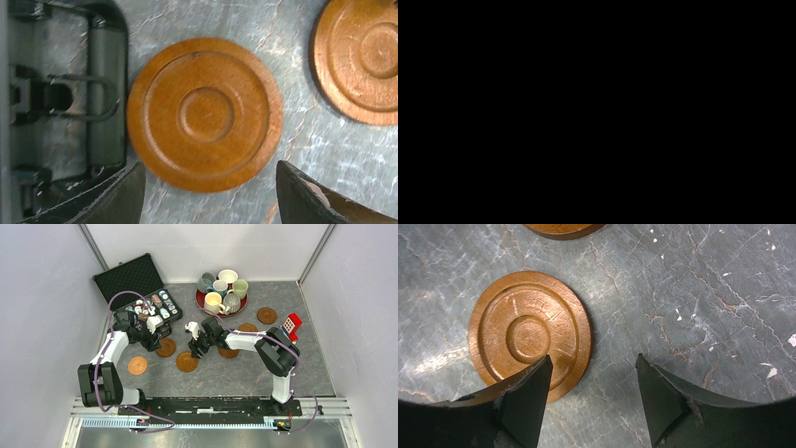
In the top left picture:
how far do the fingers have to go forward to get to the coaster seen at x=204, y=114 0.067 metres
